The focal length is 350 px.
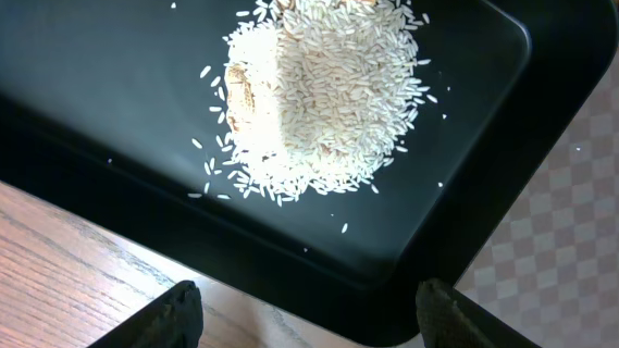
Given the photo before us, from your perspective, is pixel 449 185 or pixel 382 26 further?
pixel 449 185

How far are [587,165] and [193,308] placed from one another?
0.720 ft

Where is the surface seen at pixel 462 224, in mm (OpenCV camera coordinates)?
(78, 26, 180)

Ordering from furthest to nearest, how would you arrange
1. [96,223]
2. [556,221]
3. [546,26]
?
[556,221]
[546,26]
[96,223]

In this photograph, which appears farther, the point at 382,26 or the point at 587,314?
the point at 587,314

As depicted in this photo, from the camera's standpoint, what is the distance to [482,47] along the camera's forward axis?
18.0cm

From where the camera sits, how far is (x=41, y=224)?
0.632 feet

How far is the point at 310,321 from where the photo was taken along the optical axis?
16.4 cm

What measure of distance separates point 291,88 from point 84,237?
142mm

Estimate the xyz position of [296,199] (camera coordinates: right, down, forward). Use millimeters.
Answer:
(-7, 14, 194)

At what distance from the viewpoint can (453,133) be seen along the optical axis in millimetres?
190

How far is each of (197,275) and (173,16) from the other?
0.140m

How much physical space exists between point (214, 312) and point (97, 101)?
135mm

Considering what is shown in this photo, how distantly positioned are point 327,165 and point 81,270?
0.504ft

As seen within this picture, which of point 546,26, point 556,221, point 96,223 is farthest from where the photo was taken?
point 556,221

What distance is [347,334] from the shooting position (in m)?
0.170

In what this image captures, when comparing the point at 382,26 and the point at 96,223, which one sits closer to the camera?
the point at 96,223

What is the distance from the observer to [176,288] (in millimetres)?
85

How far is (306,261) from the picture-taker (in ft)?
0.662

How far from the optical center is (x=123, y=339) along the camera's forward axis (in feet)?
0.205

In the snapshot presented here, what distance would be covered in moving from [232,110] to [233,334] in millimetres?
136

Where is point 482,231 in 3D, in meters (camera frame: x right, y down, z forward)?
(0.083, 0.027, 0.169)

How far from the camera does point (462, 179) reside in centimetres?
19.3
